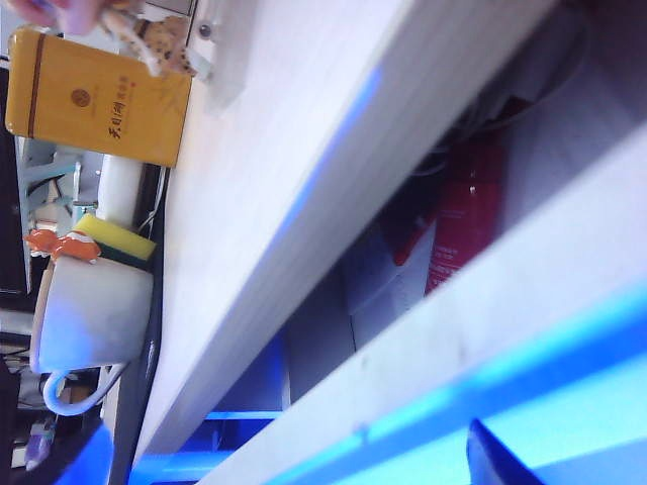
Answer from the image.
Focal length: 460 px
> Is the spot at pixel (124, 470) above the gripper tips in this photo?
No.
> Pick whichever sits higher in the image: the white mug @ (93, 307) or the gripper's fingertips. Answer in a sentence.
The white mug @ (93, 307) is higher in the image.
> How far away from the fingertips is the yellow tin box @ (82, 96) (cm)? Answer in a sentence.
The gap between the jaw tips and the yellow tin box @ (82, 96) is about 37.7 cm.
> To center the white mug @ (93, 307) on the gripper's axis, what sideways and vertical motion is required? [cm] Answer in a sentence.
The sideways and vertical offset from the gripper's axis to the white mug @ (93, 307) is 18.1 cm to the left and 15.2 cm down.
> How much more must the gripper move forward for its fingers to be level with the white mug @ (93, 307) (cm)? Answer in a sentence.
The forward distance from the fingertips along the gripper's pointing direction to the white mug @ (93, 307) is 21.6 cm.
